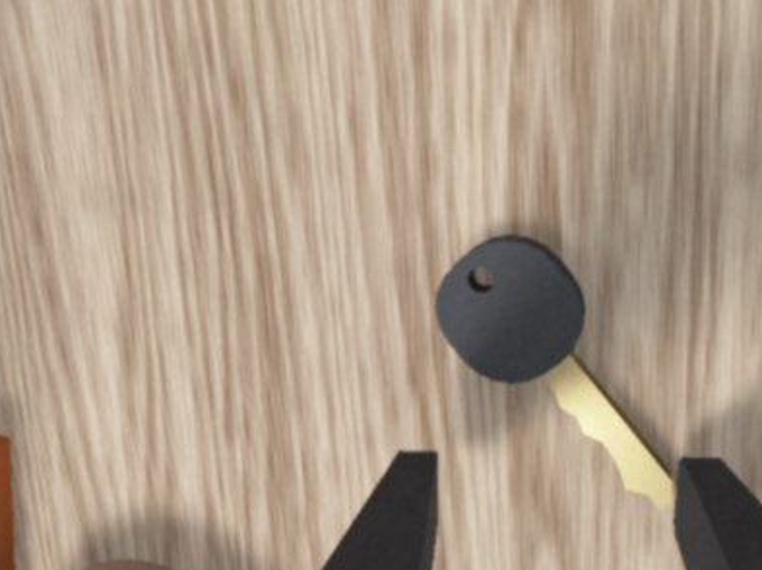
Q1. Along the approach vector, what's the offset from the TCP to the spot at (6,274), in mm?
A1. 31

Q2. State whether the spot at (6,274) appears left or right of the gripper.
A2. left

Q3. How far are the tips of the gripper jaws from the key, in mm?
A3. 22

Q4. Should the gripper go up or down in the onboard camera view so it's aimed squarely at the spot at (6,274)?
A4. up

